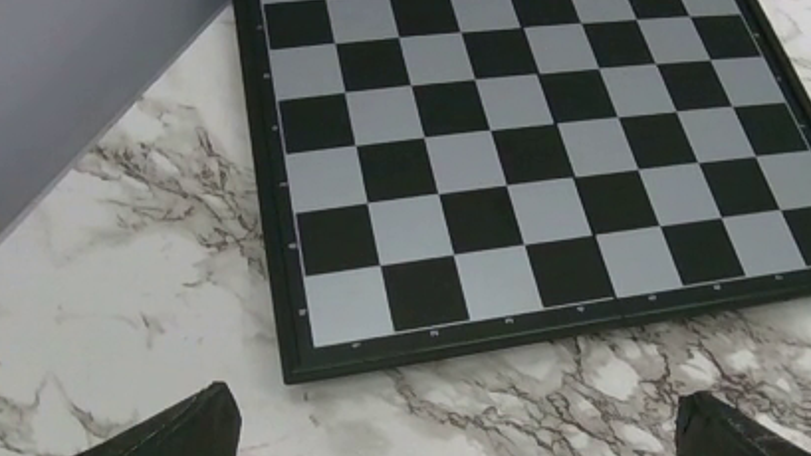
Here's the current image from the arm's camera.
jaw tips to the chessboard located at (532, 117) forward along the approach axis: 26.8 centimeters
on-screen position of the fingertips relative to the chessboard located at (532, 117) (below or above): below
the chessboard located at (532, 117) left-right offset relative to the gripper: 3.1 centimeters right
